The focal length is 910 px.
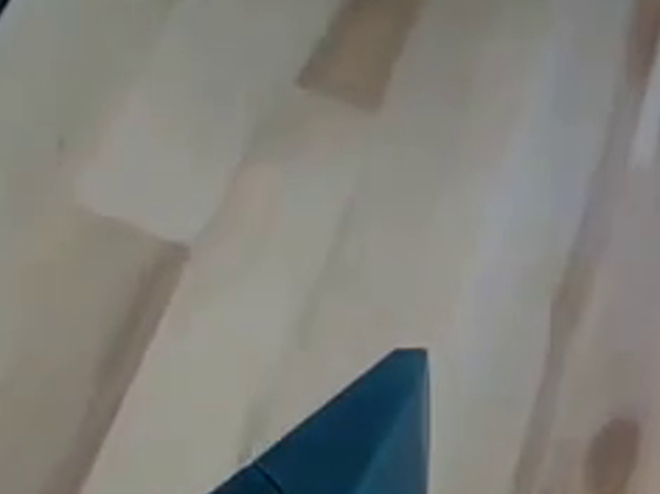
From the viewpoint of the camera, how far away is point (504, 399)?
293 mm

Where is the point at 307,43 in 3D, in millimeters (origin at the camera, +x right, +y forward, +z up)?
(-7, 328, 72)

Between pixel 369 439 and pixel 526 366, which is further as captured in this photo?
pixel 526 366

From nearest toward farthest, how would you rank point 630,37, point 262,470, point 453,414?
point 262,470 < point 453,414 < point 630,37

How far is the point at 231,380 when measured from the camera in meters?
0.289

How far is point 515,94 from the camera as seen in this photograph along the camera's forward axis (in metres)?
0.328

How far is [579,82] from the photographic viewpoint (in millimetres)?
332

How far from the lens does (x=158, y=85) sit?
318 millimetres

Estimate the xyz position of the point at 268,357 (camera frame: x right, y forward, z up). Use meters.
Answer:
(-0.018, 0.292, -0.035)

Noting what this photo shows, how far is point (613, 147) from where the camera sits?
325 millimetres

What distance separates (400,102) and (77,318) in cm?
12.9

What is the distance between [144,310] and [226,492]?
0.227 metres

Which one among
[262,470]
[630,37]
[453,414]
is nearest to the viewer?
[262,470]

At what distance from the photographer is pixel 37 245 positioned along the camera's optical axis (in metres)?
0.298

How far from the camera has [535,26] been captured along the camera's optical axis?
1.109 ft

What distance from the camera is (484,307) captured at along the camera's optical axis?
30.3 centimetres

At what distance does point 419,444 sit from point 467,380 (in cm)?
20.5

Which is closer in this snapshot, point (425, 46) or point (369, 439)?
point (369, 439)

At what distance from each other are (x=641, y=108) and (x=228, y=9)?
0.511ft

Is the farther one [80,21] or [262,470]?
[80,21]

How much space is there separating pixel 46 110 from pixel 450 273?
0.142m

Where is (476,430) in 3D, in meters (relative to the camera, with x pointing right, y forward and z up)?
(0.047, 0.290, -0.059)

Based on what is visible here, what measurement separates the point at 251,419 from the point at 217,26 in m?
0.137
